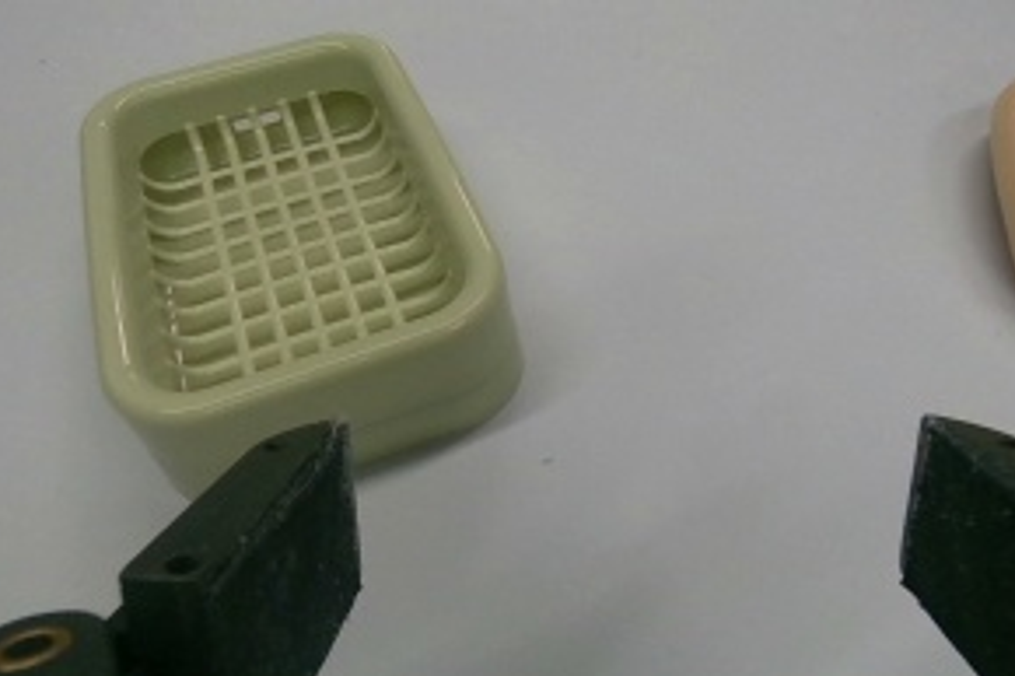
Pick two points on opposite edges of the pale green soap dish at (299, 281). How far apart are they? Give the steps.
Real span ~ 8.4 cm
Opposite edges: (97, 306), (479, 218)
Apparent span = sqrt((479 - 97)**2 + (306 - 218)**2) = 392 px
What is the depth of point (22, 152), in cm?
24.3
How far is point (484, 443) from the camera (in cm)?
17.5
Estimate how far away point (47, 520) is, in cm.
16.8
